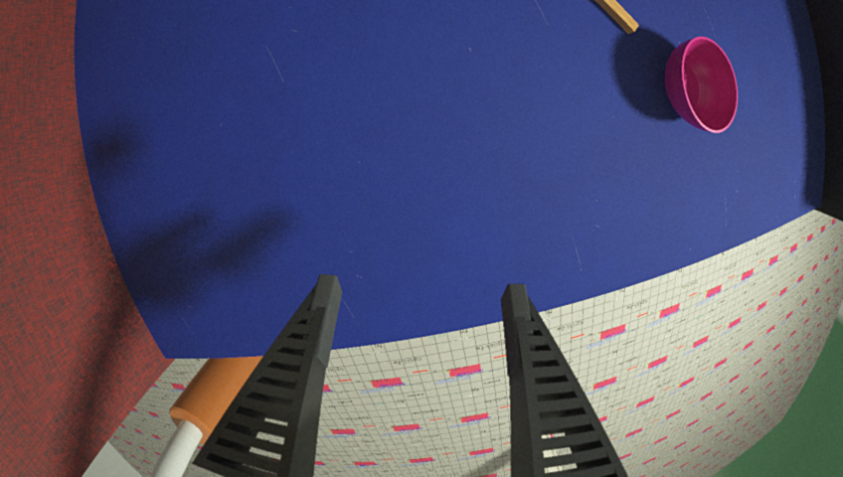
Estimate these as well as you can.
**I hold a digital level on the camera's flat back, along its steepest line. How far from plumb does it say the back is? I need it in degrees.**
71 deg

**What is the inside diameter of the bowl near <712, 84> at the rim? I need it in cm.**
7.7 cm

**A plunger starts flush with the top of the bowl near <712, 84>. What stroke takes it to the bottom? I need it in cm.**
3.8 cm

